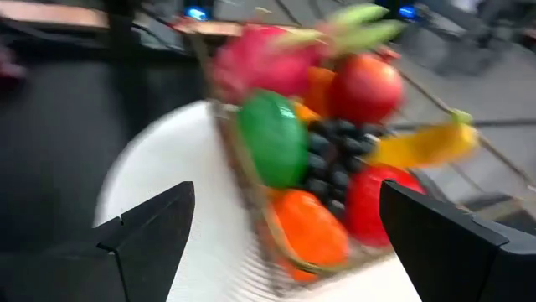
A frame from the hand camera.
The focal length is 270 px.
[request] In the direction the gripper is pointing, how far off is the banana at (441, 143)?
[reply] about 11.5 cm
[request] In the direction the gripper is pointing, how far off is the pomegranate at (365, 91)?
[reply] about 16.8 cm
[request] In the direction the gripper is pointing, how far off is the basket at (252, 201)?
[reply] about 15.4 cm
[request] Give the lateral move that would center the gripper on the banana at (441, 143).
[reply] right by 13.4 cm
[request] Should the end effector go left or right so it's aligned with the basket?
[reply] left
